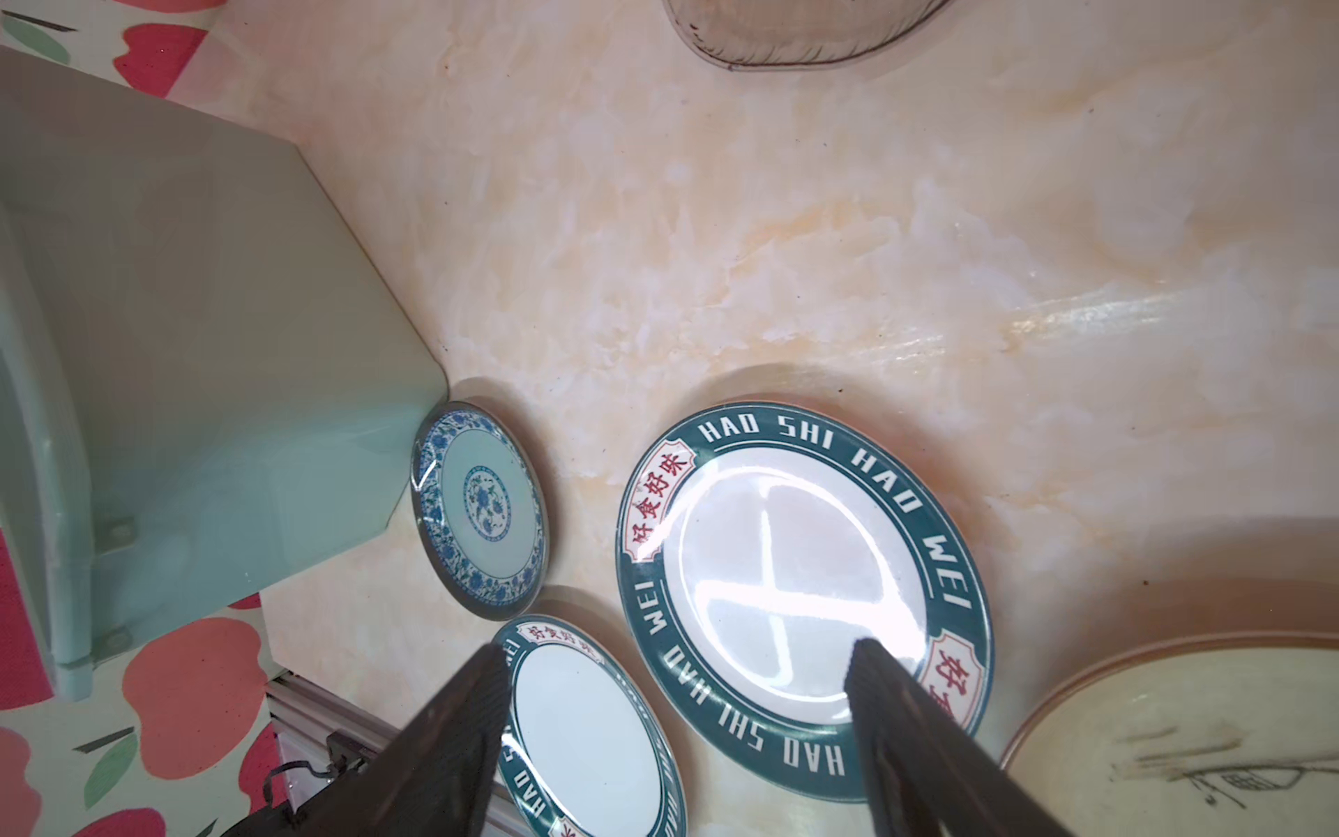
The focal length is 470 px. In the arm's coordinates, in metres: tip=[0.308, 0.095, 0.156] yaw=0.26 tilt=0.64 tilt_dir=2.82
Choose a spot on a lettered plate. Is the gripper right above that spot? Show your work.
Lettered plate: pixel (788, 547)
Going straight down, the gripper lands at: (831, 484)
Error right in the picture ≈ -0.021 m
Error up in the picture ≈ -0.037 m
Picture right, in the arm's axes = (cos(yaw), sin(yaw)) = (cos(0.26), sin(0.26)) = (0.966, 0.257)
Picture up, in the arm's axes = (-sin(yaw), cos(yaw)) = (-0.257, 0.966)
Move = error right × picture right + error up × picture up = -0.021 × (0.966, 0.257) + (-0.037) × (-0.257, 0.966) = (-0.011, -0.041) m
Goal = tip + move = (0.308, 0.095) + (-0.011, -0.041) = (0.297, 0.054) m
Length of the move = √((-0.011)² + (-0.041)²) = 0.042 m
Lined up (within 0.02 m)? 0.042 ≥ 0.02, so no
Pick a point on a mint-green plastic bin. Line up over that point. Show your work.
Mint-green plastic bin: pixel (220, 376)
Going straight down, the gripper lands at: (831, 484)
Error right in the picture ≈ -0.290 m
Error up in the picture ≈ 0.042 m
Picture right, in the arm's axes = (cos(yaw), sin(yaw)) = (cos(0.26), sin(0.26)) = (0.966, 0.257)
Picture up, in the arm's axes = (-sin(yaw), cos(yaw)) = (-0.257, 0.966)
Move = error right × picture right + error up × picture up = -0.290 × (0.966, 0.257) + 0.042 × (-0.257, 0.966) = (-0.291, -0.034) m
Goal = tip + move = (0.308, 0.095) + (-0.291, -0.034) = (0.017, 0.061) m
Length of the move = √((-0.291)² + (-0.034)²) = 0.293 m
Lined up before the move (within 0.02 m)? 0.293 ≥ 0.02, so no
